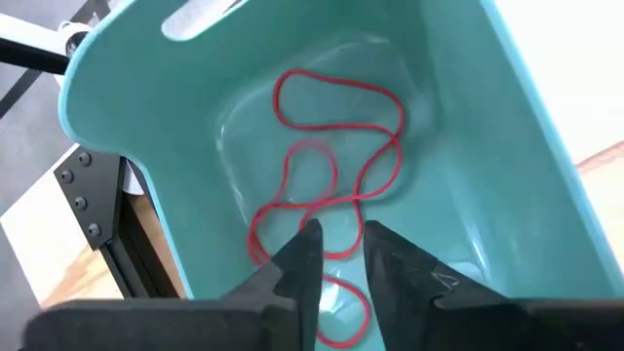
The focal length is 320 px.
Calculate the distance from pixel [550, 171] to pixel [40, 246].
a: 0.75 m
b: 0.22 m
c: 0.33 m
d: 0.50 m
c
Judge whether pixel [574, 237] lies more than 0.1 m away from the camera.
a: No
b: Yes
a
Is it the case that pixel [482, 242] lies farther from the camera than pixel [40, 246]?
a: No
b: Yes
a
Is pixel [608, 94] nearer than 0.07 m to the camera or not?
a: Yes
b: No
b
